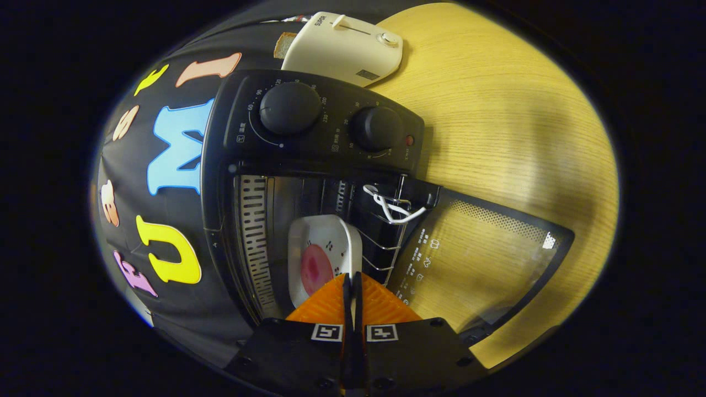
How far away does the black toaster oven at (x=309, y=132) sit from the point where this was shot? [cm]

9.9

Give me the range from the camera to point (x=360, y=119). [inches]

4.3

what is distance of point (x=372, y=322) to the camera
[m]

0.075

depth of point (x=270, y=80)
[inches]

2.9

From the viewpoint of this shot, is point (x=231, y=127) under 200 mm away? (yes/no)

yes

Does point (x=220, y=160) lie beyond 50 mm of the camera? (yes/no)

yes

